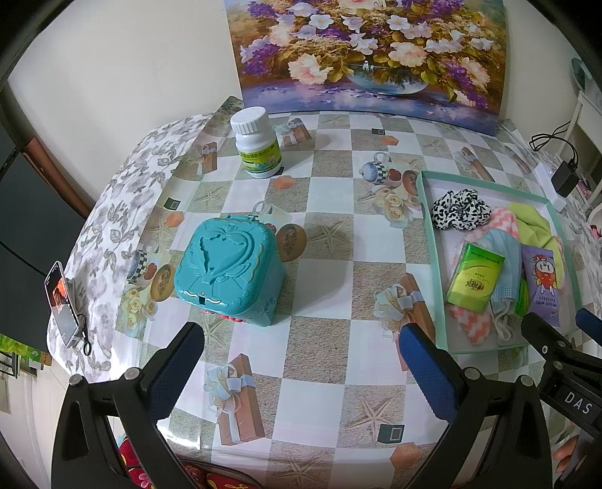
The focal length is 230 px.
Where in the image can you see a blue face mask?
[508,255]

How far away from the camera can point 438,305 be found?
0.201m

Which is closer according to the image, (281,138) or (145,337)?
(145,337)

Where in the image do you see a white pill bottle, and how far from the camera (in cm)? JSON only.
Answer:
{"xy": [253, 143], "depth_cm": 27.6}

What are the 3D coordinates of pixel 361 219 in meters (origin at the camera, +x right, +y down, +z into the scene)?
(0.077, -0.048, 0.279)

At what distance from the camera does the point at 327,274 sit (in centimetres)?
25.3

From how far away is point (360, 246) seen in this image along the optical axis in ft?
0.862

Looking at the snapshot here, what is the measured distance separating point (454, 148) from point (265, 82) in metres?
0.400

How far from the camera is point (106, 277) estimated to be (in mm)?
298

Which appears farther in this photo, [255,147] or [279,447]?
[255,147]

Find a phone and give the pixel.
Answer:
[62, 301]

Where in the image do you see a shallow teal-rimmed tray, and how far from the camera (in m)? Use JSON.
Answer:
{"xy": [425, 211], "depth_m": 0.247}

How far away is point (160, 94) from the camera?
0.456 meters

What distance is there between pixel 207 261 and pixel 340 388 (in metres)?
0.167

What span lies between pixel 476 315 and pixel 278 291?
0.720ft

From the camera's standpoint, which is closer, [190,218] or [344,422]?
[344,422]

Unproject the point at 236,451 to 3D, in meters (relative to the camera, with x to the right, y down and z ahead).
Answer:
(-0.065, 0.196, 0.168)

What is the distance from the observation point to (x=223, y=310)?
161mm

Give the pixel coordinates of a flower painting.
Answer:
(369,53)

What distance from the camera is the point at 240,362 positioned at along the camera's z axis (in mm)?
219

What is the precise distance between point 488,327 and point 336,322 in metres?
0.176

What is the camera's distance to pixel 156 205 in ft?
1.019

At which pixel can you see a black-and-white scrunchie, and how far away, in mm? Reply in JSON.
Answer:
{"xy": [459, 210], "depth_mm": 229}
